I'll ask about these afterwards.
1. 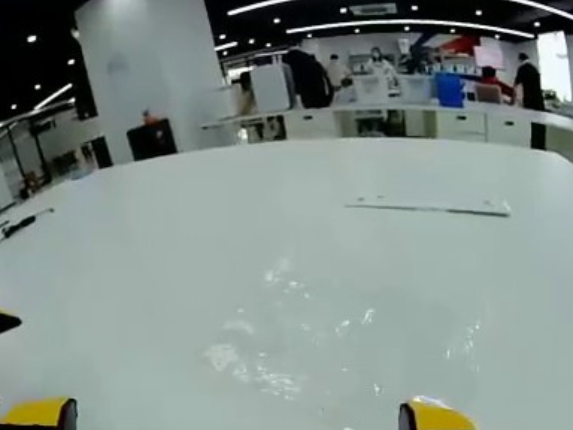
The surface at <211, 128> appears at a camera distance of 2.57 m.
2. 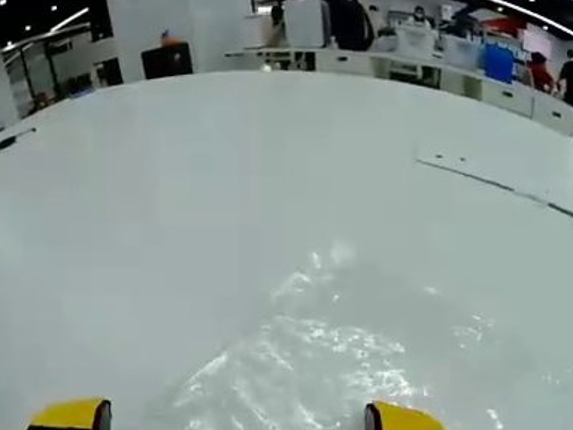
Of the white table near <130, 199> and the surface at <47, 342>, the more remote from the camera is the white table near <130, 199>.
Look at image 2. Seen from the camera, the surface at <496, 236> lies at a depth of 0.24 m.
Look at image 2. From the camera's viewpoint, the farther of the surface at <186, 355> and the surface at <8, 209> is the surface at <8, 209>.
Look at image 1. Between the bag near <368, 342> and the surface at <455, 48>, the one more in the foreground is the bag near <368, 342>.
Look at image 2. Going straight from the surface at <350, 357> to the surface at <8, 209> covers 0.44 m.
